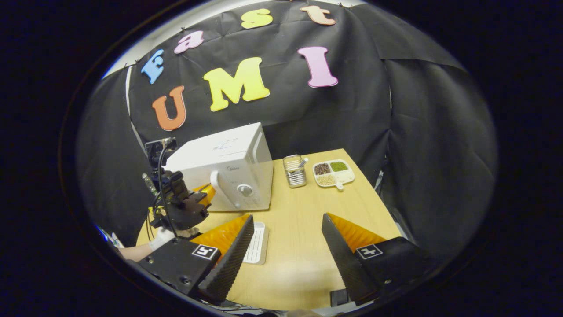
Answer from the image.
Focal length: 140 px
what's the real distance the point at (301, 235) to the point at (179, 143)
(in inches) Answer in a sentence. The point at (301, 235) and the point at (179, 143) sit about 38.9in from each other.
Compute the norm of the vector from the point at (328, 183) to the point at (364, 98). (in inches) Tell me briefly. Straight-line distance, the point at (328, 183) to the point at (364, 98): 24.2in.
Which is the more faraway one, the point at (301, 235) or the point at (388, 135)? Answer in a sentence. Given the point at (301, 235) and the point at (388, 135), the farther one from the lens is the point at (388, 135).
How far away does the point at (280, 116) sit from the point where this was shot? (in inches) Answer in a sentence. Relative to the camera, the point at (280, 116) sits at a depth of 29.5in.
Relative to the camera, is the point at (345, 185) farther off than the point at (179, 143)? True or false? False
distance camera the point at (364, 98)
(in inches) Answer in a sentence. The camera sees the point at (364, 98) at a depth of 25.6in.
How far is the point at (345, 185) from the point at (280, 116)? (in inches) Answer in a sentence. The estimated distance from the point at (280, 116) to the point at (345, 185) is 20.8in.
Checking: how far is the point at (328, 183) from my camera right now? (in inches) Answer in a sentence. Looking through the camera, the point at (328, 183) is about 20.5in away.
